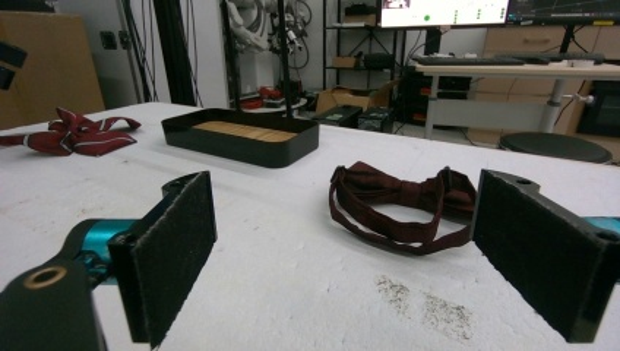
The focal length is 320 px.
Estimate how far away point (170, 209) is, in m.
0.072
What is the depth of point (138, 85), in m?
2.023
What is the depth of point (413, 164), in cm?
35.2
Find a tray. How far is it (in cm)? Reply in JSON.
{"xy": [208, 135], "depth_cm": 37.6}
